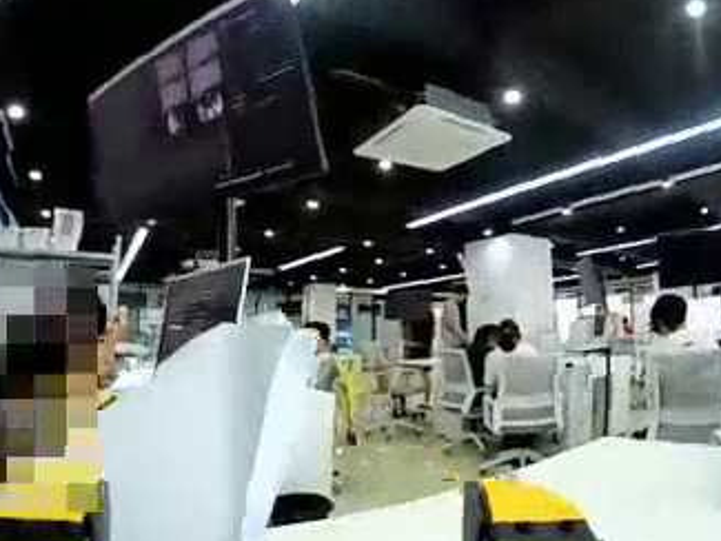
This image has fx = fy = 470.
**At what distance from the camera does the point at 100,109 appear?**
2.9 ft.

**What depth would a depth sensor at the camera report for the point at 382,114?**
11.2 ft.

**Let me know the depth of the point at 373,480.**
9.8 ft.

